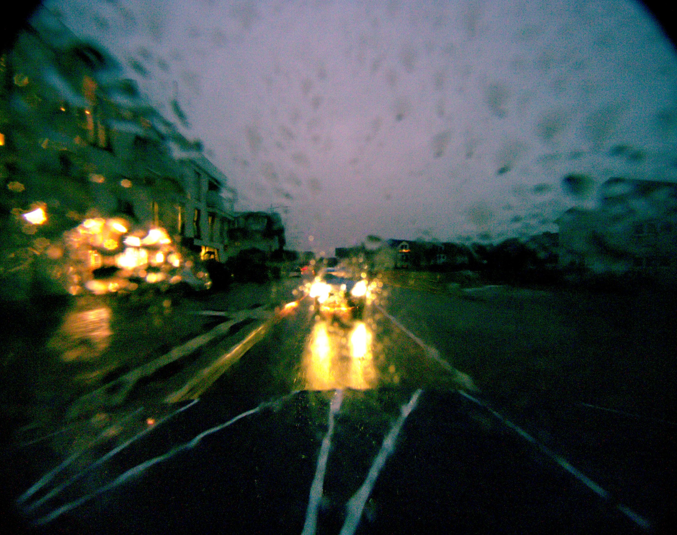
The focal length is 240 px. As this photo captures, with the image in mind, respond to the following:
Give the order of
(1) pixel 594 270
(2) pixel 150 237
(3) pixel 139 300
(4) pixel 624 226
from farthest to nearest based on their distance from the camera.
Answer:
(1) pixel 594 270 > (4) pixel 624 226 > (2) pixel 150 237 > (3) pixel 139 300

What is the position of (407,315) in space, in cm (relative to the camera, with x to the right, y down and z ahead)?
(232, 156, 811)

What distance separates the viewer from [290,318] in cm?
809

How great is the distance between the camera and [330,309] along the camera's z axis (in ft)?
26.6

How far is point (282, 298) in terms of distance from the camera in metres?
12.2

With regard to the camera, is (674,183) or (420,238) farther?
(420,238)

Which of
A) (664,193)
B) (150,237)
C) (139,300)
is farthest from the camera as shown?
(664,193)

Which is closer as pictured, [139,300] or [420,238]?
[139,300]

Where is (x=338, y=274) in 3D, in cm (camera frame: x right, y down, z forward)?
(-4, 20, 979)

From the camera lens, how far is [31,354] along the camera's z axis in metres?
4.03

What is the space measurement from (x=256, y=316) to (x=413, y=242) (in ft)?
196

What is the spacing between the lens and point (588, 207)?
23.9 m

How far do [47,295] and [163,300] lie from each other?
367cm

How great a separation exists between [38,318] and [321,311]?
787 cm

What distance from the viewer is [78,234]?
32.6 feet

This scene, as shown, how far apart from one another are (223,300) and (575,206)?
33706 millimetres

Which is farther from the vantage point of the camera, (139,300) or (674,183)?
(674,183)

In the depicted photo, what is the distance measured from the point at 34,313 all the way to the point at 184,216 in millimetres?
12413

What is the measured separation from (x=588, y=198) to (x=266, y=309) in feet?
106

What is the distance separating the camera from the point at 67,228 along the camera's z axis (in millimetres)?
9520

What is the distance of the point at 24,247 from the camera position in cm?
813

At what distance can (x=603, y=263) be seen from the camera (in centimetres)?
2268

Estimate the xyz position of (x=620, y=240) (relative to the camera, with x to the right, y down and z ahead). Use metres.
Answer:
(25.40, -2.70, 21.48)
